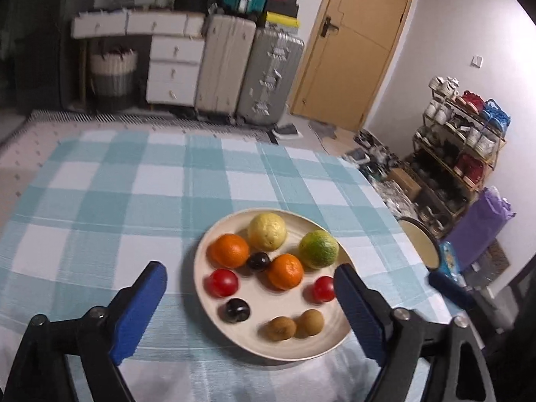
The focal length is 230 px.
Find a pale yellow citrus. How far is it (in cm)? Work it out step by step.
Pixel: (267, 230)
Edges: (263, 212), (270, 252)
Span in pixels = √((270 - 263)² + (252 - 212)²) = 41 px
Real span ≈ 5.1 cm
Distance = focal length · real span / span in pixels = 230 · 5.1 / 41 = 28.6 cm
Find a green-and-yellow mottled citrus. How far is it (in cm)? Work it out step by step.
Pixel: (318, 249)
Edges: (311, 231), (325, 267)
Span in pixels = √((325 - 311)² + (267 - 231)²) = 39 px
Real span ≈ 5.1 cm
Distance = focal length · real span / span in pixels = 230 · 5.1 / 39 = 30.1 cm
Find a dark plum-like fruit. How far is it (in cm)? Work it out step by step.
Pixel: (257, 261)
Edges: (248, 268), (268, 256)
Span in pixels = √((268 - 248)² + (268 - 256)²) = 23 px
Real span ≈ 2.7 cm
Distance = focal length · real span / span in pixels = 230 · 2.7 / 23 = 27.0 cm
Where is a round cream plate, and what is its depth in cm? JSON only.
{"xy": [296, 353], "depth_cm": 20.3}
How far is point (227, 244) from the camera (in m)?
0.267
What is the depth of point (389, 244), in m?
0.403
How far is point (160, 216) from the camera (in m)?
0.316
